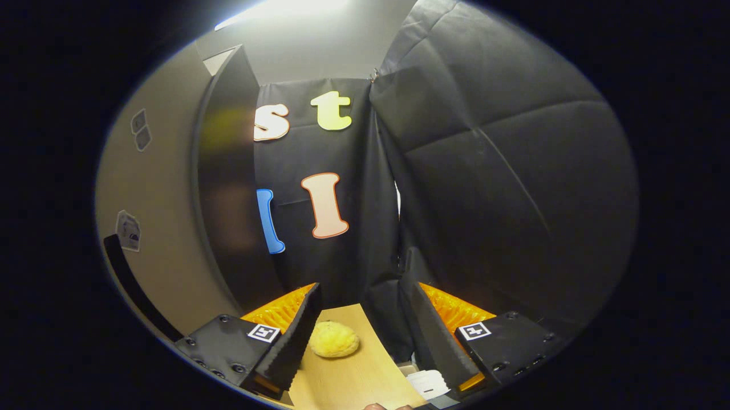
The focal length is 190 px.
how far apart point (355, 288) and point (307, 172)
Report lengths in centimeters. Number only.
69.9
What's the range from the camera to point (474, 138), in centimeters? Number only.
28.7
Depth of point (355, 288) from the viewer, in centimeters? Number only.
87.6
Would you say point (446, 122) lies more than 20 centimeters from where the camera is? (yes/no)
Yes.
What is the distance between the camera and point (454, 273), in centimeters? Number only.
48.4
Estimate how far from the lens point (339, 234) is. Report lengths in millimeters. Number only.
826
